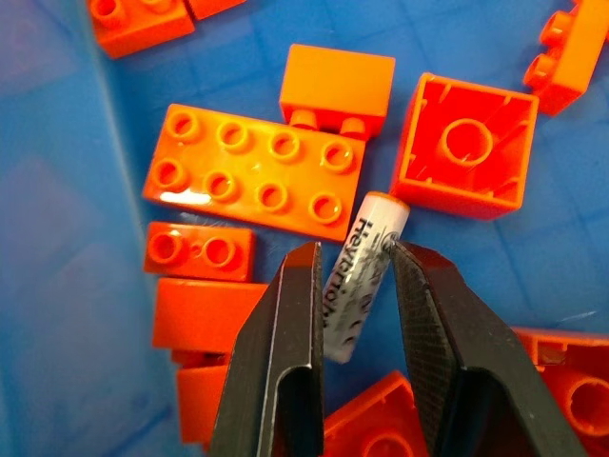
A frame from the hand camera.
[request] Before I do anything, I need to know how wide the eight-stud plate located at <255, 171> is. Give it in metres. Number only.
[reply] 0.031
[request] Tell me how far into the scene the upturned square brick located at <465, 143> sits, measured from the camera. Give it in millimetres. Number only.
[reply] 108
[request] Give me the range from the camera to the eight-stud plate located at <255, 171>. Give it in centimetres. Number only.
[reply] 11.1
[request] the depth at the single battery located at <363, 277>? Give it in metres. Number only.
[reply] 0.104
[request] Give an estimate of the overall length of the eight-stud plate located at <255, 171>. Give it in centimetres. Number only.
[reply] 6.1
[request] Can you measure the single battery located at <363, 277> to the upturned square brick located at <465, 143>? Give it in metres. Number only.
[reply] 0.049
